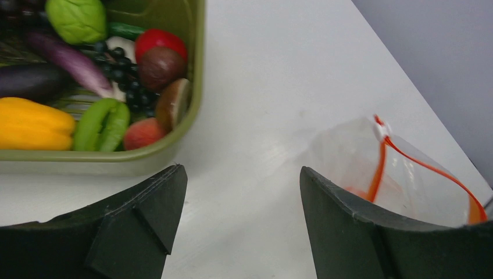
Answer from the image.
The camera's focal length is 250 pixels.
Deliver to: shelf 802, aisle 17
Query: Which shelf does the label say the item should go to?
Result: The label says it should go to shelf 802.
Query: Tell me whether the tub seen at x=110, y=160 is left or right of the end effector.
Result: left
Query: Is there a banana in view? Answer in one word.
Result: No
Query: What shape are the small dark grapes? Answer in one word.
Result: Round
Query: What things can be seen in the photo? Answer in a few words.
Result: Bin of produce, white orange-edged object, white surface, black gripper fingers
